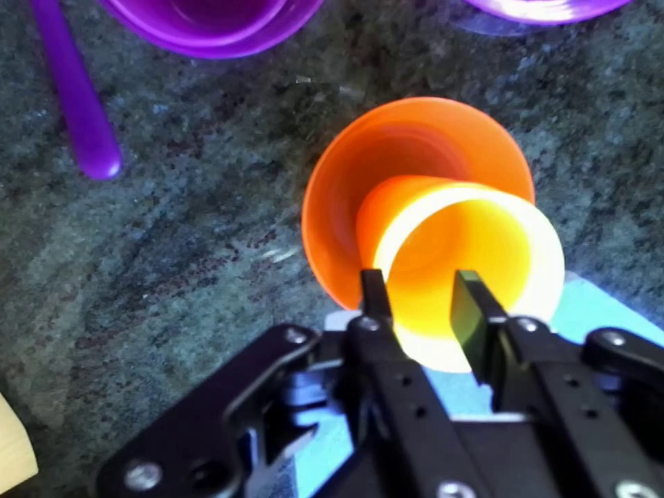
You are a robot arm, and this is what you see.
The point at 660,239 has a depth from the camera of thirty-three centimetres.
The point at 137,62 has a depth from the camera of twenty-six centimetres.
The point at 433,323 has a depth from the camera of twenty-three centimetres.
